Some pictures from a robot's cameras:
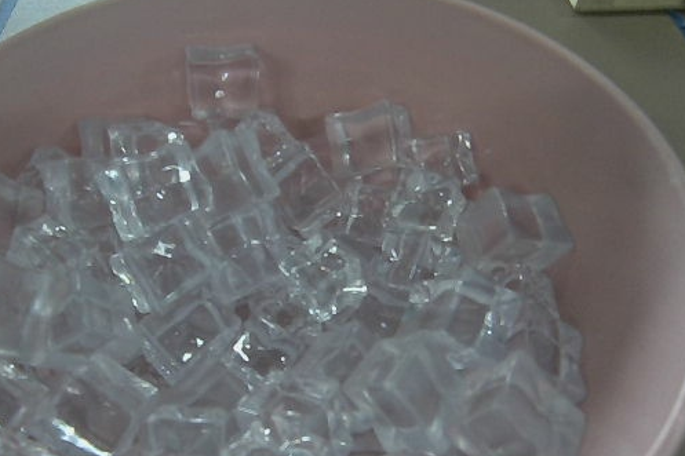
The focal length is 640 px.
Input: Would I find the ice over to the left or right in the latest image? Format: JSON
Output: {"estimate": "left"}
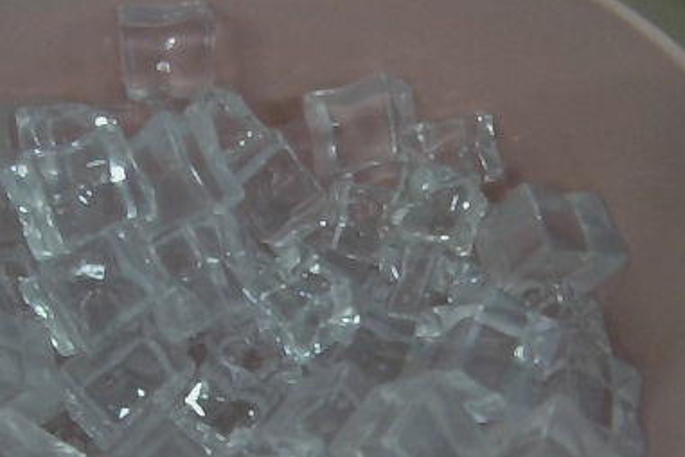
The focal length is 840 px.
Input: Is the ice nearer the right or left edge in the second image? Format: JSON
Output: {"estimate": "left"}
